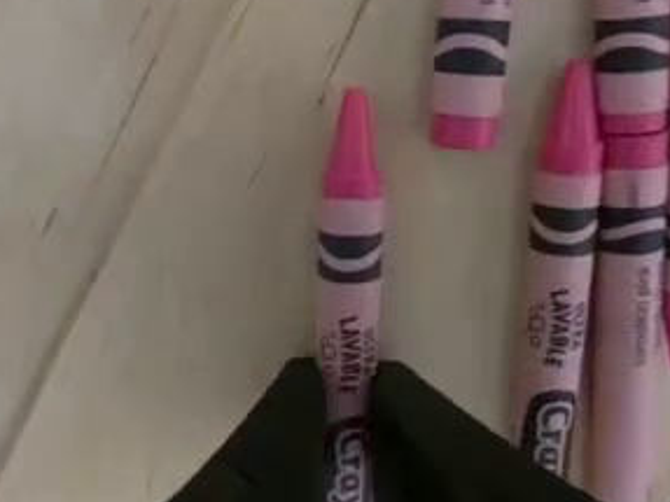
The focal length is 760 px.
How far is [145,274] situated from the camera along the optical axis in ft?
0.33

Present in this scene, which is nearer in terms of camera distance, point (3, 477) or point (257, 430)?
point (257, 430)

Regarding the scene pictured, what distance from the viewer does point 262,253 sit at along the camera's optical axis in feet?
0.33

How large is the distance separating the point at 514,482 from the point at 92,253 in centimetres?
5.9

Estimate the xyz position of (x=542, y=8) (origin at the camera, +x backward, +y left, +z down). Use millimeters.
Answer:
(-95, -25, -30)

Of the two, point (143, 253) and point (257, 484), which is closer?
point (257, 484)

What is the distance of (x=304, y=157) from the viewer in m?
0.10

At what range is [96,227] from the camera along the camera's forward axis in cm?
9.7

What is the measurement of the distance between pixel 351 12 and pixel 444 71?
0.01 metres

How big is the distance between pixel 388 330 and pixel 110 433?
0.139ft

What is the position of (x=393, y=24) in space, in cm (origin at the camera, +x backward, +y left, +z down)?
(-9.3, -0.7, -2.8)

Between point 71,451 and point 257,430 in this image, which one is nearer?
point 257,430

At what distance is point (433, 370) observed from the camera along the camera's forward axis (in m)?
0.11

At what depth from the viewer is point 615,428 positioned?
0.352 ft

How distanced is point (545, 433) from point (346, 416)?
2.8cm

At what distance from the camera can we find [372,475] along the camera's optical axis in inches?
4.14

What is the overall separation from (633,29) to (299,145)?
0.137ft

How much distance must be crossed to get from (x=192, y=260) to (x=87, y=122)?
0.02 m

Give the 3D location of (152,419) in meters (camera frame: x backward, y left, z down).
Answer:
(-0.106, 0.026, 0.024)

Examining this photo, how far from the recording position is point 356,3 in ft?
0.30

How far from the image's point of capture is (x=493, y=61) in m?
0.09
